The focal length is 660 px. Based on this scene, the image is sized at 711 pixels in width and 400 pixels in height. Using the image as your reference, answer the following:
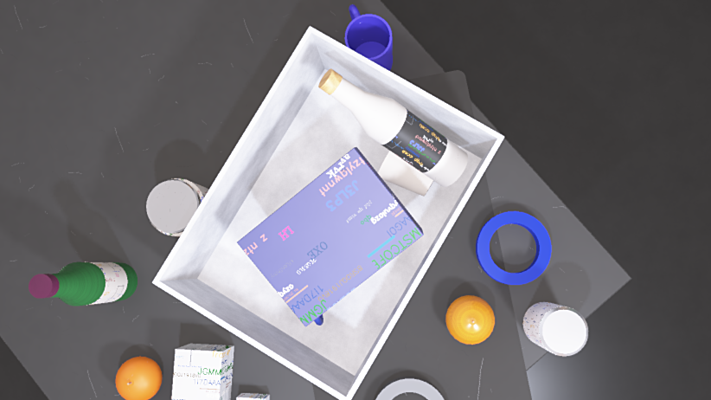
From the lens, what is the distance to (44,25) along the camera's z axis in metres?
1.10

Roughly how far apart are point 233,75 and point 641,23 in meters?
1.14

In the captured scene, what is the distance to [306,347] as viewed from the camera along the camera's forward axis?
39.64 inches

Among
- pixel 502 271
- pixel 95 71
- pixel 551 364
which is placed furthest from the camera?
pixel 551 364

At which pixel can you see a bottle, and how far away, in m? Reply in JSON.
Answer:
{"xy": [86, 283], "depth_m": 0.893}

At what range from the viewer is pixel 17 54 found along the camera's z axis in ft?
3.60

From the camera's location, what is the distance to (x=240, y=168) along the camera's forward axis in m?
0.93

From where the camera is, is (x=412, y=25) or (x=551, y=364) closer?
(x=551, y=364)

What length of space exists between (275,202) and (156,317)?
259 millimetres

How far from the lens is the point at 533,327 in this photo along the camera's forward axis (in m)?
0.93

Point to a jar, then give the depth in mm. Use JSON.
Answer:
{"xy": [174, 204], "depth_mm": 939}

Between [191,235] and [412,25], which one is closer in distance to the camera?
[191,235]

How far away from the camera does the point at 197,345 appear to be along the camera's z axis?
39.68 inches

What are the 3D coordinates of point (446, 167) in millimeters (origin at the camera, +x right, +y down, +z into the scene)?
(127, -45, 917)

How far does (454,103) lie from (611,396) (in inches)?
37.96

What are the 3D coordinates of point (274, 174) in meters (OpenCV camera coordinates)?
(-0.128, -0.040, 1.047)

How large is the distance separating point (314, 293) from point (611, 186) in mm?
1055

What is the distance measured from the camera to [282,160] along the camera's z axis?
1.05 metres

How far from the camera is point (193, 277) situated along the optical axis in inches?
39.97

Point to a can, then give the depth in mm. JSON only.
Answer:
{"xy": [555, 328], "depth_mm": 883}
